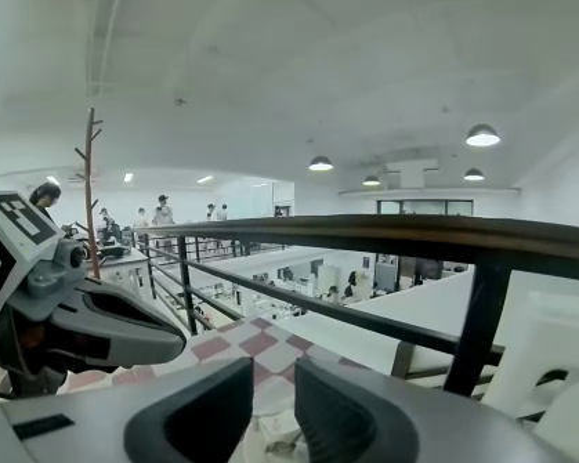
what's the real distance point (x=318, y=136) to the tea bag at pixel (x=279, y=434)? 18.1 feet.
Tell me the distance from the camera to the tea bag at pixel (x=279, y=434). 0.6 feet.
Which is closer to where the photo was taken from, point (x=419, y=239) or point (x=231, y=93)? Point (x=419, y=239).
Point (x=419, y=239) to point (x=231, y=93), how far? 13.8 feet.
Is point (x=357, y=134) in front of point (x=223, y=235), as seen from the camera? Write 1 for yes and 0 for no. 0
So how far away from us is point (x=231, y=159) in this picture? 15.7 feet.
